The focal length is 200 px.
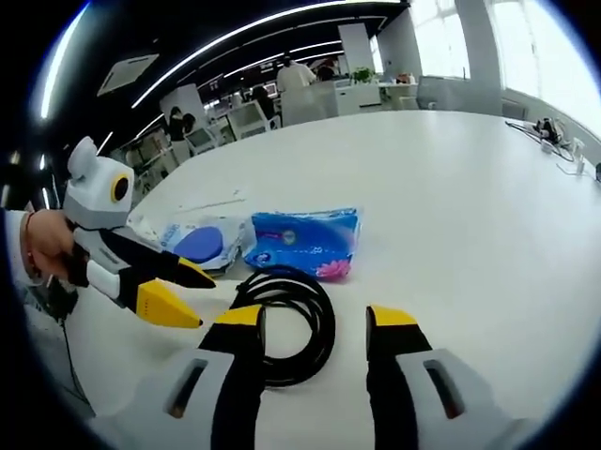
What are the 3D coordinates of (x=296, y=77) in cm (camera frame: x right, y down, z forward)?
(-18.9, -176.7, 202.7)

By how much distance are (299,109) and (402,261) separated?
1.47 metres

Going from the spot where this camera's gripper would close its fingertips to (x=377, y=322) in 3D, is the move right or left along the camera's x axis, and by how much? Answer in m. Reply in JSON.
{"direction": "right", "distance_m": 0.018}

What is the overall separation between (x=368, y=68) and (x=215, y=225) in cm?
353.7

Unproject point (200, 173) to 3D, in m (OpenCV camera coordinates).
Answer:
(-0.414, -0.166, 0.648)

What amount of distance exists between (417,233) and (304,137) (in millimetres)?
529

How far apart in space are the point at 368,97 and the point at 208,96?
3.66 metres

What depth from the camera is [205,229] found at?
30.8 centimetres

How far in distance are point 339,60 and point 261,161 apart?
18.162ft

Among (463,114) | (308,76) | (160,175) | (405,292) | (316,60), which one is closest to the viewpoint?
(405,292)

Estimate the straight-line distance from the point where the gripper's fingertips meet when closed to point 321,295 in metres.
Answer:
0.04

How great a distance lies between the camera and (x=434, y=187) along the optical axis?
273 millimetres

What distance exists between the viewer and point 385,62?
3969 mm

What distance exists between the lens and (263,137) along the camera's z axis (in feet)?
2.64

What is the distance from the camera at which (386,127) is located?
0.55 metres

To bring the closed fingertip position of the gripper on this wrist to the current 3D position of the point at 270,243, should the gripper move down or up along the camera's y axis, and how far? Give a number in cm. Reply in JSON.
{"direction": "up", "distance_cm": 2.4}

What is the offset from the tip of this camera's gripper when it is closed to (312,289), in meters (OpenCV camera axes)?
(-0.010, 0.011, 0.051)

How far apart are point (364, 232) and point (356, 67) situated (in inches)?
221.04

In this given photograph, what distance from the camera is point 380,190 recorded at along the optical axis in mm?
298

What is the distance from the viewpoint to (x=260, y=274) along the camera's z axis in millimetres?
207

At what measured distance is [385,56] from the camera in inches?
151.31

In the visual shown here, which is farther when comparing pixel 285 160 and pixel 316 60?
pixel 316 60

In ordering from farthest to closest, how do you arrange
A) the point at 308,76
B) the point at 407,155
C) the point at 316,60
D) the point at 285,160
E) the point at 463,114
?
the point at 316,60
the point at 308,76
the point at 463,114
the point at 285,160
the point at 407,155

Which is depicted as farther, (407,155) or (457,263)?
(407,155)

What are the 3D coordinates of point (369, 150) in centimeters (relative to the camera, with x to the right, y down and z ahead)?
(13.5, -15.8, 42.9)

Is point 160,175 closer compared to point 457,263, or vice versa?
point 457,263

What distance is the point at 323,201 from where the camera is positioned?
31.1cm
